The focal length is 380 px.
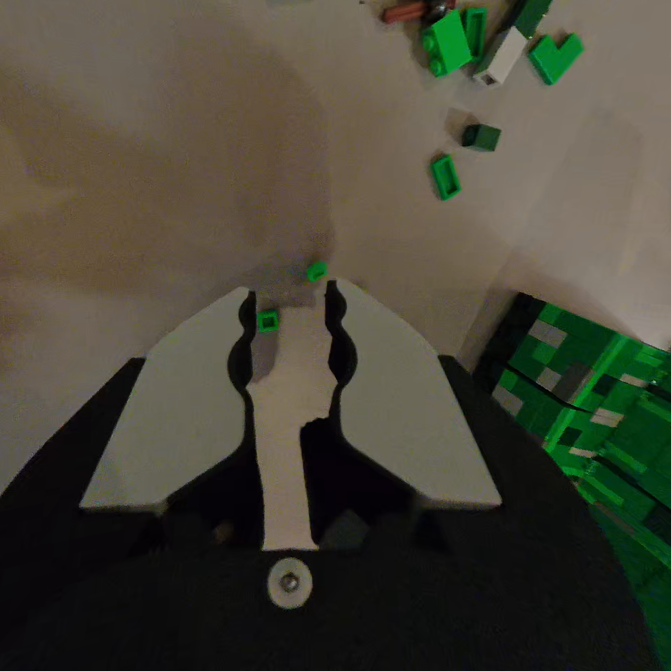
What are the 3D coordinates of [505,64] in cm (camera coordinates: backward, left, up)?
(-13.8, -5.8, 9.6)

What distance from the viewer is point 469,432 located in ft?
0.26

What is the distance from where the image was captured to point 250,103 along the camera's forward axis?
0.13 m

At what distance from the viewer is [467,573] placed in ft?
0.18

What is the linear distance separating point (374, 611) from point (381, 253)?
134 millimetres

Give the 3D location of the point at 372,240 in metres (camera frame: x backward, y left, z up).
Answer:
(-0.160, -0.014, 0.040)

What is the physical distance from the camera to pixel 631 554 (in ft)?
0.80

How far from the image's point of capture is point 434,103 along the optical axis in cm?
14.6

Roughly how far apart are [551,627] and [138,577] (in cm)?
5.2

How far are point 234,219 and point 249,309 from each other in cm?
4.6

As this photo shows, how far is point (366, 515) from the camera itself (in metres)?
0.08

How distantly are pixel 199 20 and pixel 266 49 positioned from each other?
0.02 m

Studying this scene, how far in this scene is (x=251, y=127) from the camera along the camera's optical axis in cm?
12.9

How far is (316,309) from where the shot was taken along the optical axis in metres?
0.17

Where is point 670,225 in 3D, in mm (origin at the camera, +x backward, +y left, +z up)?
(-206, -162, 55)

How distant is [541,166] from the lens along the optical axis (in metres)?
0.17
